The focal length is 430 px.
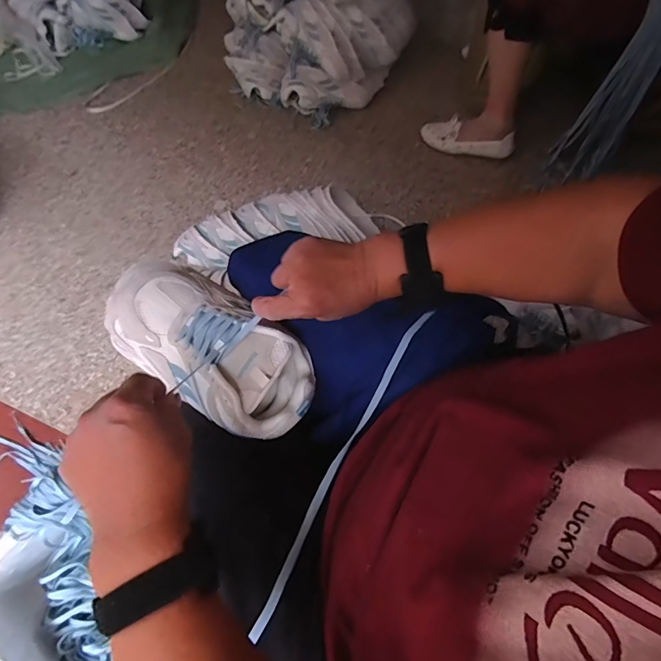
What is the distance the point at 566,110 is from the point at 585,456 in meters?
1.136

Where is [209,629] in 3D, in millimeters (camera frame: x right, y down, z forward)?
(-68, 168, 243)

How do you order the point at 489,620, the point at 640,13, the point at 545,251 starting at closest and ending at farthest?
the point at 489,620 → the point at 545,251 → the point at 640,13

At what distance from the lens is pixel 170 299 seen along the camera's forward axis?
44.8cm

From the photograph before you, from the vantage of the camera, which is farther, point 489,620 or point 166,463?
point 166,463

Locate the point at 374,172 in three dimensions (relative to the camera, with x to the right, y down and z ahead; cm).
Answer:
(11.0, -39.7, 108.5)

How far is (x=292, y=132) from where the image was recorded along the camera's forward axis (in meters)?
1.244

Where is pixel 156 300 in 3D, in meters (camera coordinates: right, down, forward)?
(-0.179, -0.030, 0.445)

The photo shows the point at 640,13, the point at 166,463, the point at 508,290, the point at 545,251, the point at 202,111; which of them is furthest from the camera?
the point at 202,111

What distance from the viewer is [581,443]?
0.733ft

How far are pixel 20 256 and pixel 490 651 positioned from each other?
3.981 ft

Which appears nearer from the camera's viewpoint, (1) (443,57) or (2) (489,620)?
(2) (489,620)

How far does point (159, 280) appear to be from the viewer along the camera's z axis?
453mm

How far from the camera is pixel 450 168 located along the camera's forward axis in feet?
3.708

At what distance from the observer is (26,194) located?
111.0cm

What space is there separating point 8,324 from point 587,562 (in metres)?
1.133

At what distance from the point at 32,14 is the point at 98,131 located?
0.450m

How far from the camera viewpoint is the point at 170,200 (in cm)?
109.5

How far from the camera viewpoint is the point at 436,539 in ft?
0.842

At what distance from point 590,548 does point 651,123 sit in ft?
3.658

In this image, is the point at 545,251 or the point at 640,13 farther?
the point at 640,13

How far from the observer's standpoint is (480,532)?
23.9cm

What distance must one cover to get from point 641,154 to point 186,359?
3.744 ft
